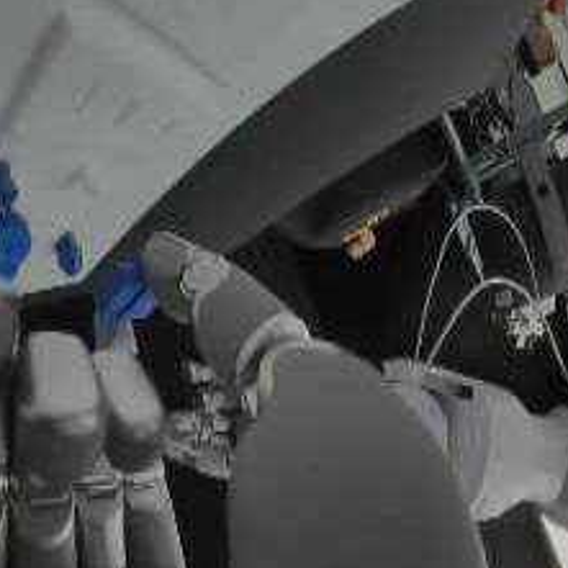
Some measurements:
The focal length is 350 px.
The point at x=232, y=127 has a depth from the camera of 26.1 cm.
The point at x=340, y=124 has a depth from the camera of 40.9 cm.
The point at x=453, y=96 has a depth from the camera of 51.8 cm.
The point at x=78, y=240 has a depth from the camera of 25.5 cm.
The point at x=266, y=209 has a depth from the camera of 56.7 cm.
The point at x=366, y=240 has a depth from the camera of 214.4 cm.
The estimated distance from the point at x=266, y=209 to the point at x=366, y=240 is 166.6 cm.
